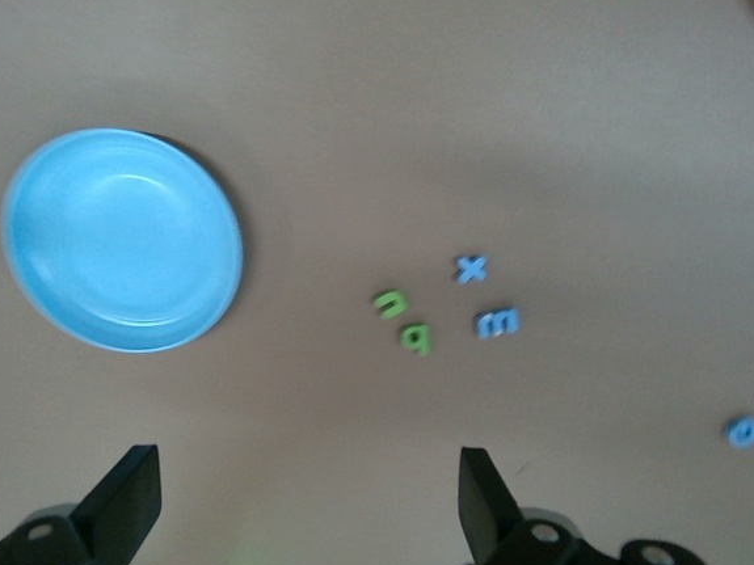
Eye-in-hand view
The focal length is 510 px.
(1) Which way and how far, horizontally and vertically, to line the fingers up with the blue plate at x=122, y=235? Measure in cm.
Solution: Left: 18.4 centimetres, up: 8.0 centimetres
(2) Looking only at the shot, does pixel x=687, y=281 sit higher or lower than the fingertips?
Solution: Higher
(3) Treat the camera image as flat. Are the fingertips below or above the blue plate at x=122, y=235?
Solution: Below
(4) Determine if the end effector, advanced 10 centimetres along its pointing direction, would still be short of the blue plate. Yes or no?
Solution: Yes
